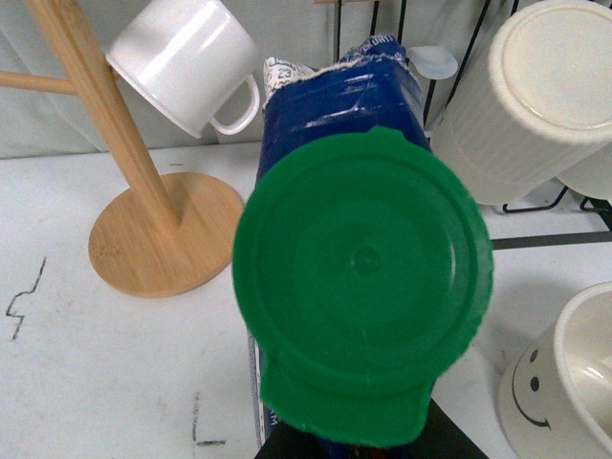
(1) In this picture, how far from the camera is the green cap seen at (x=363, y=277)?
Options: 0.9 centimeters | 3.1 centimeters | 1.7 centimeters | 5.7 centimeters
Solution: 5.7 centimeters
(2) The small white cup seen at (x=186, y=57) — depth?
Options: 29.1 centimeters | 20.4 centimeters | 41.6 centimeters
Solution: 20.4 centimeters
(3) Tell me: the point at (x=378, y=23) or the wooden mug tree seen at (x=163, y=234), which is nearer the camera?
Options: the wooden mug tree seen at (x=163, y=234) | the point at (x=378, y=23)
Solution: the point at (x=378, y=23)
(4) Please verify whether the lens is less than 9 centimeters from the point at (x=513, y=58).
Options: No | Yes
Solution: No
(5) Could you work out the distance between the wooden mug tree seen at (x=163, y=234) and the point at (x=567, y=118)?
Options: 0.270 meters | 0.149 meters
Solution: 0.270 meters
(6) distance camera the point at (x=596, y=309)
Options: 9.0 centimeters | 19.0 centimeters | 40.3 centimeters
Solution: 19.0 centimeters
